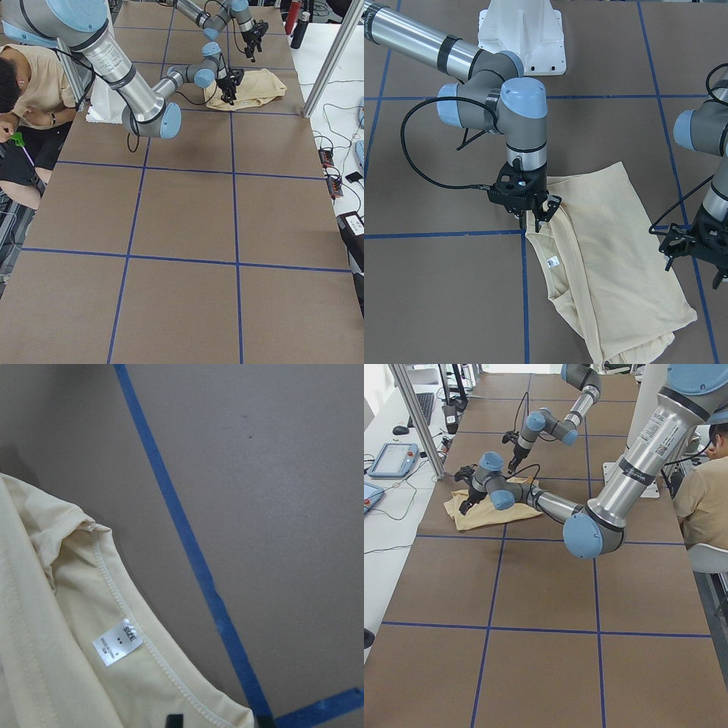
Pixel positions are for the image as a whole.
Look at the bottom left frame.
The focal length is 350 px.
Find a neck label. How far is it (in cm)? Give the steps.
Pixel: (117, 643)
Opposite edges: (99, 654), (135, 631)
Apparent span = sqrt((135 - 99)^2 + (654 - 631)^2) = 43 px
True span ≈ 2.7 cm
Depth = focal length * true span / apparent span = 350 * 2.7 / 43 = 22.0 cm
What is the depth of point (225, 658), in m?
0.208
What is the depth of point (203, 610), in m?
0.223
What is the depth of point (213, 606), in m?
0.222
